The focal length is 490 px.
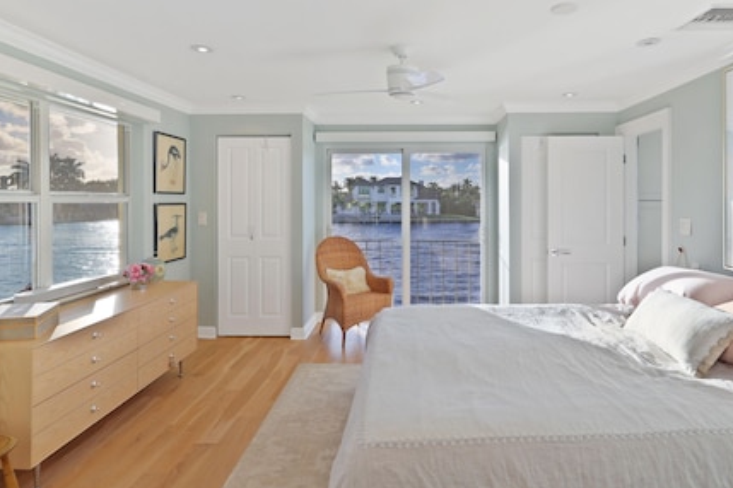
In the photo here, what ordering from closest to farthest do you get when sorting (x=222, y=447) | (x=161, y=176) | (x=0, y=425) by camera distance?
(x=0, y=425) < (x=222, y=447) < (x=161, y=176)

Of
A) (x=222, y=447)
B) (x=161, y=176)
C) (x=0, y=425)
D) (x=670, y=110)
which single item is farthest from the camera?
(x=161, y=176)

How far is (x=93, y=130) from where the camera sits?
12.4 feet

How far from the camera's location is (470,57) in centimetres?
324

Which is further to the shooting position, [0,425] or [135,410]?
[135,410]

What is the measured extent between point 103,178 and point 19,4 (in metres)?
1.60

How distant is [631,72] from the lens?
3.49 metres

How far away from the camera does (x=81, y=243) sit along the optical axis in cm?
372

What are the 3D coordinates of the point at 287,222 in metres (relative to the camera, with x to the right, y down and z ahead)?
(-0.77, -0.23, 4.94)

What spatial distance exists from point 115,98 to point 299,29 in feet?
5.68

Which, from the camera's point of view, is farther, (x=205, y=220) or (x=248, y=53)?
(x=205, y=220)

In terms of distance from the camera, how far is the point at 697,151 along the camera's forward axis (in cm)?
323

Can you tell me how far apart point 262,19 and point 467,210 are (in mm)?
3471

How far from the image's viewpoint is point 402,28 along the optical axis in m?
2.74

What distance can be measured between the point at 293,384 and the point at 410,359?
162 cm

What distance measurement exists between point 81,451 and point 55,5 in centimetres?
241

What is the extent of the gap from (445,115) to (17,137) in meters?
3.70

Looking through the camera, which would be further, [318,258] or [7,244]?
[318,258]

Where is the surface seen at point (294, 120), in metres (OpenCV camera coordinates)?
(-0.70, -1.24, 4.86)

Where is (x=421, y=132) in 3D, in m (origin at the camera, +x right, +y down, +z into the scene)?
(0.61, -1.24, 5.33)

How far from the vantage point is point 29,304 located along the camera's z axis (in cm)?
274

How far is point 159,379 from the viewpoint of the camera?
3.97m

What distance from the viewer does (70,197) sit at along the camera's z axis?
3.55 metres
